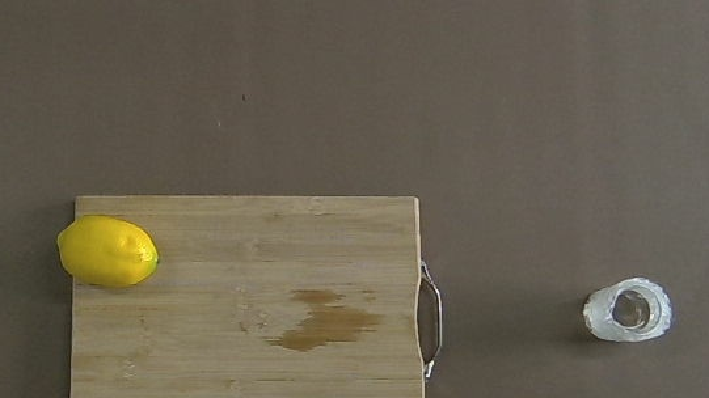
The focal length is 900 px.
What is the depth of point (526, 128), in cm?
90.0
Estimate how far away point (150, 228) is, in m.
0.86
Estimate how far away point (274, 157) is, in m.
0.90
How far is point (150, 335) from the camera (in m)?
0.85
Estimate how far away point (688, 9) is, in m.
0.93
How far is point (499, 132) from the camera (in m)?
0.90
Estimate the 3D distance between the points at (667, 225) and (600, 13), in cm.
22.9
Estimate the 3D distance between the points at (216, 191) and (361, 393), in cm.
24.0
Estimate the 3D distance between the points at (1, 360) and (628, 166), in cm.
64.6
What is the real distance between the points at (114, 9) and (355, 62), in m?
0.25
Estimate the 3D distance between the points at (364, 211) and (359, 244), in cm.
3.3
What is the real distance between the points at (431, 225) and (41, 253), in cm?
38.5
